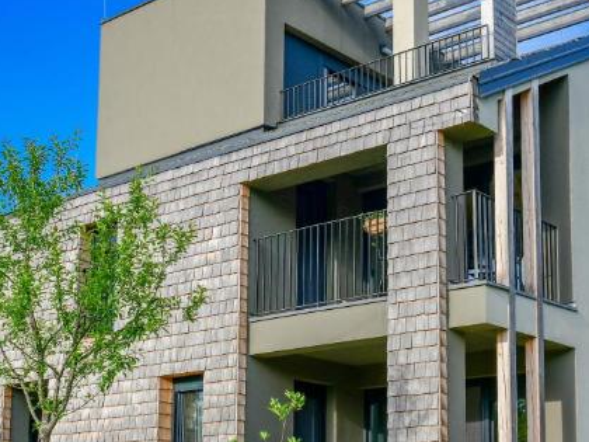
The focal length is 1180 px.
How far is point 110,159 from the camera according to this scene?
19259 millimetres

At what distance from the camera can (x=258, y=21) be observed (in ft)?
56.9

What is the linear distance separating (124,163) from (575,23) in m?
7.61

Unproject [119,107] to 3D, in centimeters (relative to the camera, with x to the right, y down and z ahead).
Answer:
(-283, -185, 1933)

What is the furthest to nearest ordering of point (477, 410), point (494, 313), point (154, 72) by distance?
point (154, 72)
point (477, 410)
point (494, 313)

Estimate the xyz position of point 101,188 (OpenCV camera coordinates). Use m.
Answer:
(-2.71, -0.45, 16.74)

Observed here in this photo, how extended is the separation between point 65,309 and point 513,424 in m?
4.85

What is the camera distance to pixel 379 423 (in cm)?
1569

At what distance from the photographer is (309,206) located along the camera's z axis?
1591 cm

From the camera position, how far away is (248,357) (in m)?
14.3

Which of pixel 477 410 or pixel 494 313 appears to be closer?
pixel 494 313

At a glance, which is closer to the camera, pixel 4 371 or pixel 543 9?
pixel 4 371

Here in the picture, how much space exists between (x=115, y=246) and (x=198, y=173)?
2.79 meters

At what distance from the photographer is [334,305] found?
13580mm

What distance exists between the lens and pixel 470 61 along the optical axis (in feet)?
56.1

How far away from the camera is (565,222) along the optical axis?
527 inches

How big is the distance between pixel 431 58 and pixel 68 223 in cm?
579

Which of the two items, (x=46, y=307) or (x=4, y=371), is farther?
(x=46, y=307)

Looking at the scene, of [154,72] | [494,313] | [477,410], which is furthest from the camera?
[154,72]

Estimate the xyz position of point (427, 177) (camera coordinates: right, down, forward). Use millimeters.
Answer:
(1403, -460, 12505)

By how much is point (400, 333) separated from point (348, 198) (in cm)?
388

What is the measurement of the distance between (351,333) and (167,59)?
7069 millimetres

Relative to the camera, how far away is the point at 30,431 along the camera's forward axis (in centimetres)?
1762
